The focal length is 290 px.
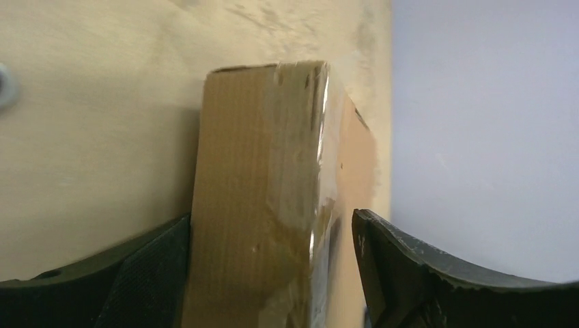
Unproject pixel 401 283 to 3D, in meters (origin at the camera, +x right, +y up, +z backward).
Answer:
(0.035, -0.038, -0.095)

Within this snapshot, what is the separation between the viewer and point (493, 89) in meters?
0.516

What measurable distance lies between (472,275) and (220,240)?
0.307 ft

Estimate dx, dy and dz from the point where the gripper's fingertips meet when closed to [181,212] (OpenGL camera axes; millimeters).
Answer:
(-57, -2, -21)

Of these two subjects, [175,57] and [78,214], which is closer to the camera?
[78,214]

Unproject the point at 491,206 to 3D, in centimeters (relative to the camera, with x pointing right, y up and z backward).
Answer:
(36.7, -7.3, -54.0)

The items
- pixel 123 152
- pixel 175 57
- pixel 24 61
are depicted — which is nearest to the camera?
pixel 24 61

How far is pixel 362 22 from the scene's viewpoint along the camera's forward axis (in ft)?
1.357

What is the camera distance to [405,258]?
9.2cm

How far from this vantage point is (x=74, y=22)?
0.121 metres

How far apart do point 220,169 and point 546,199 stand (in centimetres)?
59.4

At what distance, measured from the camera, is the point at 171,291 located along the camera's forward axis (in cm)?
11.5

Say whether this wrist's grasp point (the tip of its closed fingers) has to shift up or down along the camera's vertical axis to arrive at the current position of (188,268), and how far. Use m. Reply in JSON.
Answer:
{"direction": "down", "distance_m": 0.021}

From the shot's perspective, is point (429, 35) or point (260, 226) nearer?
point (260, 226)

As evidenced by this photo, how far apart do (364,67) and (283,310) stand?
384 millimetres

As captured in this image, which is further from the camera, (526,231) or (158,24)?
(526,231)

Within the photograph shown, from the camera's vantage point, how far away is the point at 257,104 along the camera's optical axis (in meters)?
0.125

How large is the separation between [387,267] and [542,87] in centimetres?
55.6

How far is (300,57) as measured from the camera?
27.3cm

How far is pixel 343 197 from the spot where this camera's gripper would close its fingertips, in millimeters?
34

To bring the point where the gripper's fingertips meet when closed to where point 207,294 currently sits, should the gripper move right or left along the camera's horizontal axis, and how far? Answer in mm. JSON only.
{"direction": "left", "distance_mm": 29}

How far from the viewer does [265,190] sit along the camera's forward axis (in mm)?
121

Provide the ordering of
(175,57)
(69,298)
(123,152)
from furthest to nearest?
(175,57), (123,152), (69,298)

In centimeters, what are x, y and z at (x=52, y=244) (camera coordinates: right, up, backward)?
(-9.8, -3.2, -11.7)

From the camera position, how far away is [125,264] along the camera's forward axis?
84 millimetres

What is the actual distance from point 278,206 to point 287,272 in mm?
26

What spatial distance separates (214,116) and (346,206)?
0.267 feet
